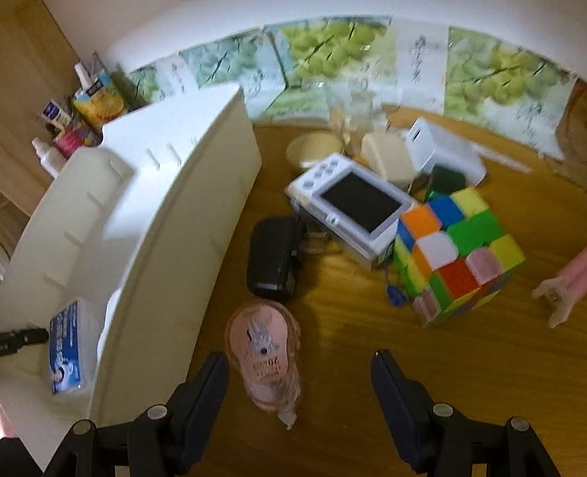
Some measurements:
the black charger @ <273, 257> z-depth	18 centimeters
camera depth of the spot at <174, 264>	15 centimeters
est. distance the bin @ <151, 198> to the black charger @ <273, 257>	19 centimeters
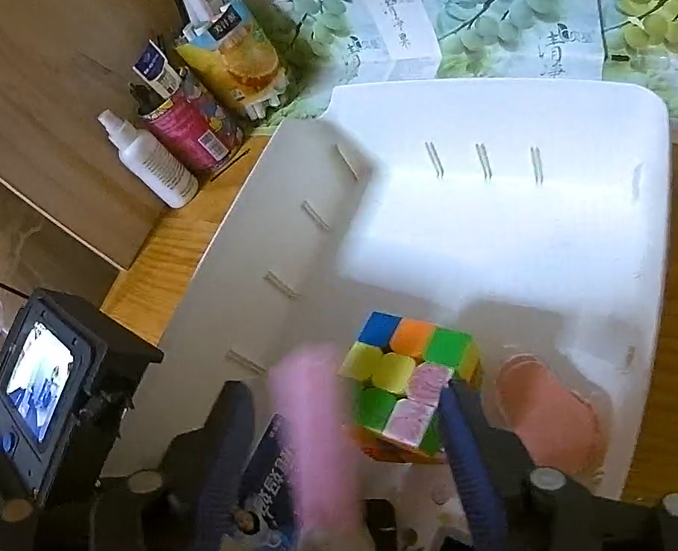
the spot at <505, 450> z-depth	8 centimeters
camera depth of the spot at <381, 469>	24 centimeters
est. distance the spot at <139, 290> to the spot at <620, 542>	45 centimeters
